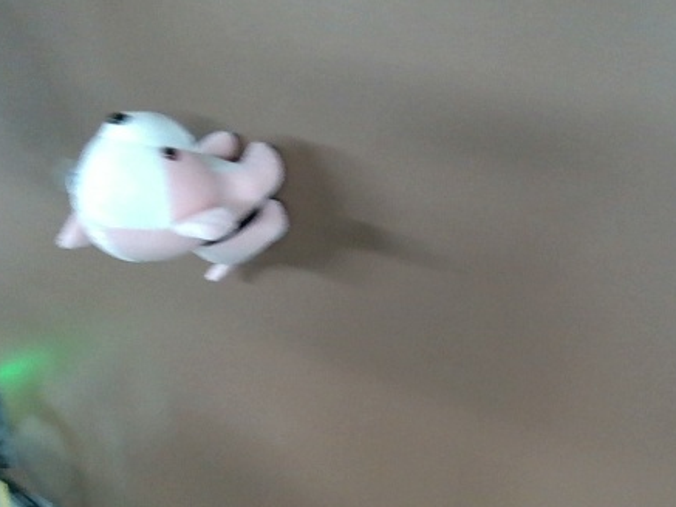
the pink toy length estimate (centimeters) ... 17.9
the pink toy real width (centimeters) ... 9.6
